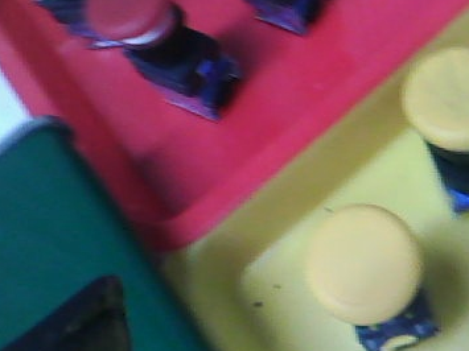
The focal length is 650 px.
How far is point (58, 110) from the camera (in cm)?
31.8
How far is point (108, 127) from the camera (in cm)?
34.0
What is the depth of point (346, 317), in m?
0.200
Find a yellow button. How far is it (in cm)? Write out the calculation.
Location: (362, 259)
Endpoints: (363, 205), (363, 323)
Size in pixels = 323 - 205 = 118 px
Real size: about 3.7 cm
Distance = focal length * real size / size in pixels = 650 * 3.7 / 118 = 20.4 cm
